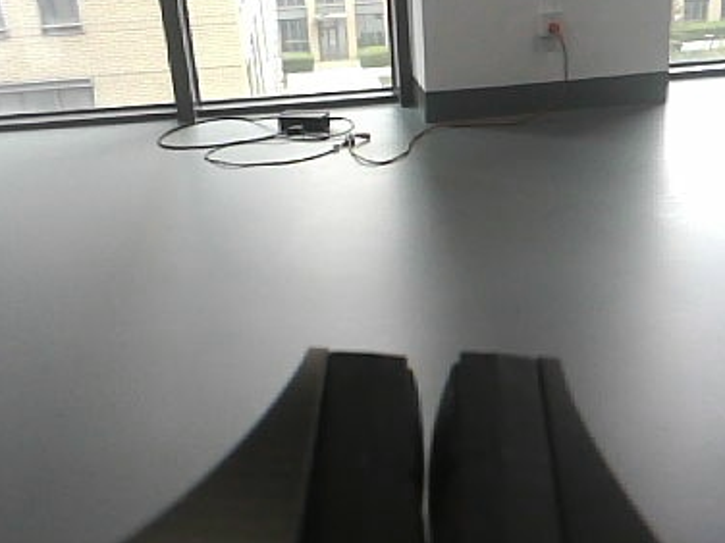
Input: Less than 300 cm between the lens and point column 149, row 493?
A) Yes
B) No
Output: A) Yes
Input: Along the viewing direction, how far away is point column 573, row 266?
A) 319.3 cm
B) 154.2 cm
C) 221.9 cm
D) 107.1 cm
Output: C) 221.9 cm
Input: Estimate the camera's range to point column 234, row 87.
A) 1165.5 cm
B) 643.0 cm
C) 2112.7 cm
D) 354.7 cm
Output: D) 354.7 cm
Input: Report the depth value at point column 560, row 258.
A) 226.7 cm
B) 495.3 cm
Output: A) 226.7 cm
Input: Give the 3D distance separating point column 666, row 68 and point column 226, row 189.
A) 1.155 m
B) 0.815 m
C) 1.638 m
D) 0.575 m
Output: C) 1.638 m
